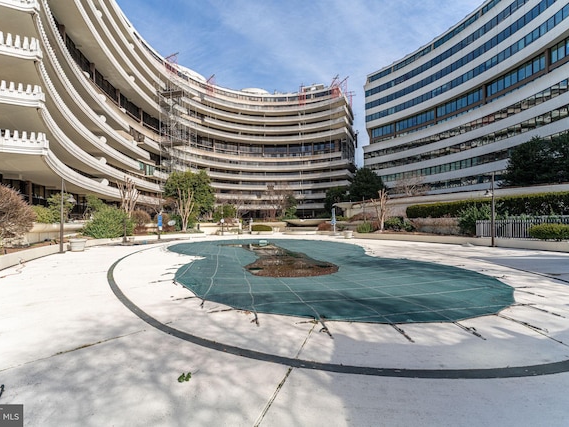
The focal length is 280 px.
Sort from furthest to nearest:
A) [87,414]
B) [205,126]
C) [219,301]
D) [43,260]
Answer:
[205,126] > [43,260] > [219,301] > [87,414]

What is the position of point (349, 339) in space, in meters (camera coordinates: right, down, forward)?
(0.93, 1.83, 4.13)

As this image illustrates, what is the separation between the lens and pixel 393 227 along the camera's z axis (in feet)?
95.2

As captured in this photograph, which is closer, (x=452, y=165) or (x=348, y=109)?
(x=452, y=165)

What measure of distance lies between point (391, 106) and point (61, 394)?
69109mm

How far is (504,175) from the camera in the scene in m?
31.5

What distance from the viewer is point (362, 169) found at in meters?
55.2

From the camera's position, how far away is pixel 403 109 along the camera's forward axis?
2335 inches

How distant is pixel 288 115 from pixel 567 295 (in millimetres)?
79239

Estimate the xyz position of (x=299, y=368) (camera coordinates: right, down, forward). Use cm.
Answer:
(16, 178, 324)

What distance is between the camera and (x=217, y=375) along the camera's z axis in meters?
3.06

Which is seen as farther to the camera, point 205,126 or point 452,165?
point 205,126

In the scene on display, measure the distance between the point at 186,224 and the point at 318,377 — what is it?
35064 millimetres

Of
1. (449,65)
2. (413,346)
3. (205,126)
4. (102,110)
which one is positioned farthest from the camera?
(205,126)

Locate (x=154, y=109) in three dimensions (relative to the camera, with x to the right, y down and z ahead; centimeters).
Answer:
(-2358, -1875, 4986)

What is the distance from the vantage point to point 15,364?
3.26 meters

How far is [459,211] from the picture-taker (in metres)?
22.9

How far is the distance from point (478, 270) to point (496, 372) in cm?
781

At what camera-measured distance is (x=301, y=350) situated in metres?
3.74

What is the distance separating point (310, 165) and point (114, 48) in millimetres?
47864

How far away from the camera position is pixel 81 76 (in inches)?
1089

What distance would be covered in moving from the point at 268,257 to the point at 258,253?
74.3 inches

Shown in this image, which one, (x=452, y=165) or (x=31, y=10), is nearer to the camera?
(x=31, y=10)
